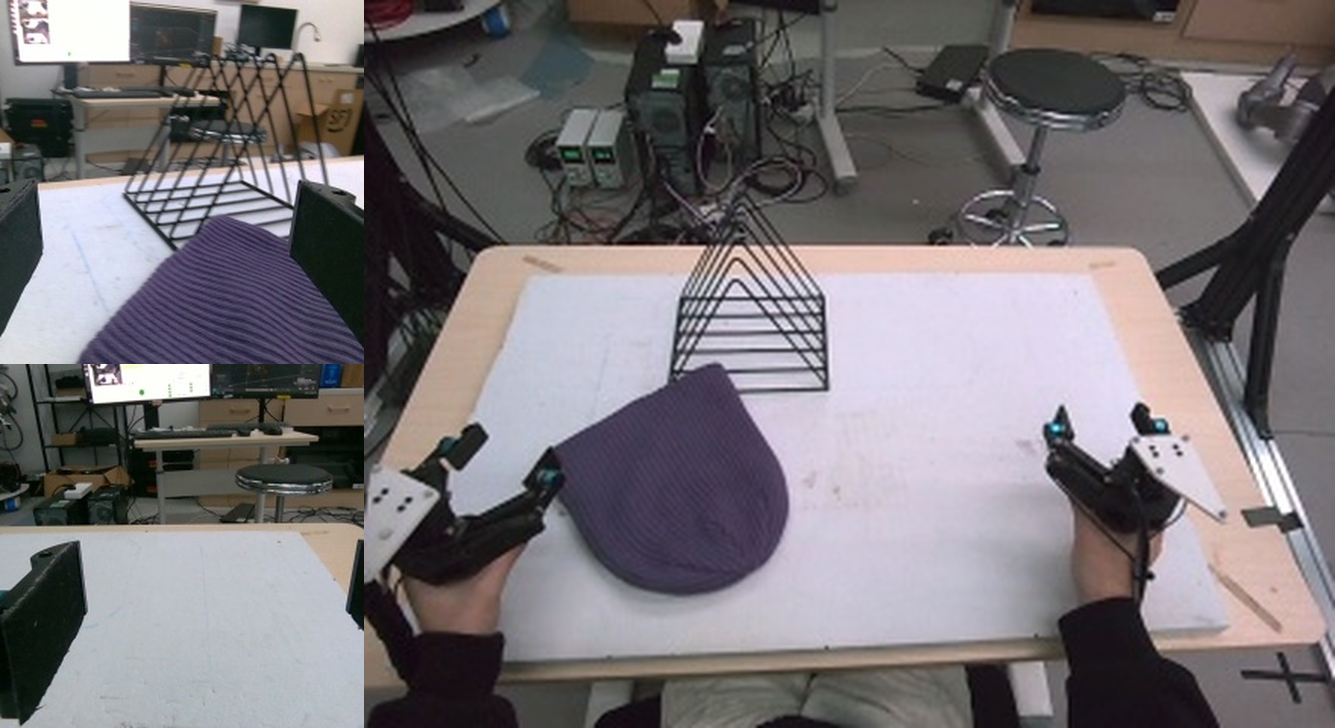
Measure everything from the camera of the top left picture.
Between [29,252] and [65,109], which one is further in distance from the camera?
[65,109]

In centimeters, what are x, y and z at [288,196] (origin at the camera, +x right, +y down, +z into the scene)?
(14.4, 2.0, 47.8)

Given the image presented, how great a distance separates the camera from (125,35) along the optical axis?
1733 millimetres

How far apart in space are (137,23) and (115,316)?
192.5 centimetres

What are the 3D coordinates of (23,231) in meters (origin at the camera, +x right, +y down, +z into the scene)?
(-0.042, 0.013, 0.082)

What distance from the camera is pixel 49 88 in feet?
9.361

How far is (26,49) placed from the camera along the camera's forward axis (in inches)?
58.14

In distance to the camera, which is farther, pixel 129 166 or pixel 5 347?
pixel 129 166

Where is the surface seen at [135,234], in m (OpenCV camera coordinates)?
(-0.049, 0.054, 0.337)

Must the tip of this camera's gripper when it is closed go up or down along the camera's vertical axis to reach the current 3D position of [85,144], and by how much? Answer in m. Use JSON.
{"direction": "up", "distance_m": 0.226}

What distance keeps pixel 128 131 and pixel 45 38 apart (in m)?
0.710

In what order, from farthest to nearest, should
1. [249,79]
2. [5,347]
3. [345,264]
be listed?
1. [249,79]
2. [5,347]
3. [345,264]

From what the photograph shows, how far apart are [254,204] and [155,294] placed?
0.248m

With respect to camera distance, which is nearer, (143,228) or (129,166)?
(143,228)

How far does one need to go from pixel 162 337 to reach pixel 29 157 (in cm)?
160.6

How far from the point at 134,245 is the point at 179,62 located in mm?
1839

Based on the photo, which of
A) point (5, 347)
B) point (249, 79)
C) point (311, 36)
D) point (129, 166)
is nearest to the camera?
point (5, 347)

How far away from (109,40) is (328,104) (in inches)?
83.61

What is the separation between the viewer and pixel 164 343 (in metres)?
0.190

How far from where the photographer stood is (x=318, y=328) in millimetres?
215

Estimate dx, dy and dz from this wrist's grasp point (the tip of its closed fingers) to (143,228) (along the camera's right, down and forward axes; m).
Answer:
(-0.035, 0.042, 0.237)

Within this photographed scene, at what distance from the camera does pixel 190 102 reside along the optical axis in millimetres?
1725

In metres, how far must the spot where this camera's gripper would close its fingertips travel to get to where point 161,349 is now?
0.114

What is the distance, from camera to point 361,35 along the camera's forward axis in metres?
3.708

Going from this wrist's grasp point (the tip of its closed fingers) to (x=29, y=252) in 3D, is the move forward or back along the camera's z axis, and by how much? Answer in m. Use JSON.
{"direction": "back", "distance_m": 0.028}

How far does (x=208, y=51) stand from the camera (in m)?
2.020

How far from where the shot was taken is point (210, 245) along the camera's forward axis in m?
0.287
